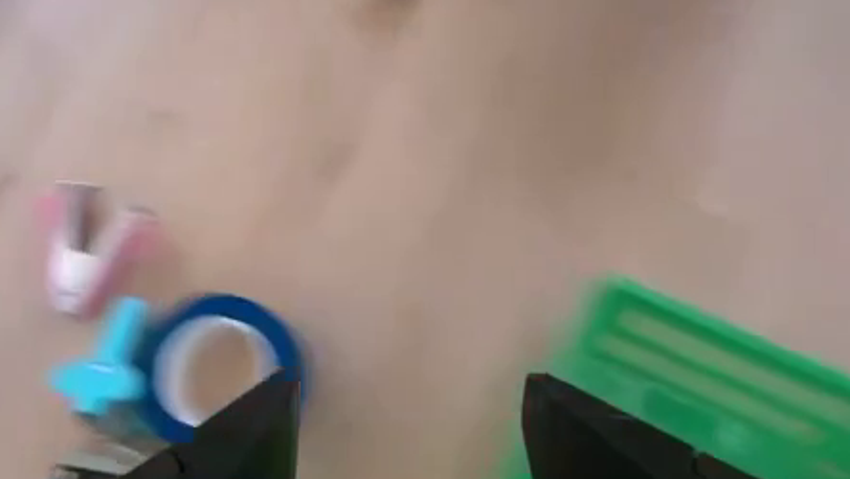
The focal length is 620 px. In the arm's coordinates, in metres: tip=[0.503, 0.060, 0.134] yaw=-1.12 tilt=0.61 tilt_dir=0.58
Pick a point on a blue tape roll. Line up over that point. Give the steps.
Blue tape roll: at (219, 366)
Spot straight below the gripper: (419, 430)
Offset right in the image ≈ -0.082 m
Offset up in the image ≈ 0.025 m
Image right, in the arm's axes = (cos(yaw), sin(yaw)) = (cos(-1.12), sin(-1.12)) = (0.436, -0.900)
Image up, in the arm's axes = (-sin(yaw), cos(yaw)) = (0.900, 0.436)
Move = offset right × image right + offset up × image up = -0.082 × (0.436, -0.900) + 0.025 × (0.900, 0.436) = (-0.013, 0.085) m
New position = tip + move = (0.503, 0.060) + (-0.013, 0.085) = (0.490, 0.145) m
Length of the move = √((-0.013)² + 0.085²) = 0.086 m
Lined up already (within 0.02 m)? 0.086 ≥ 0.02, so no
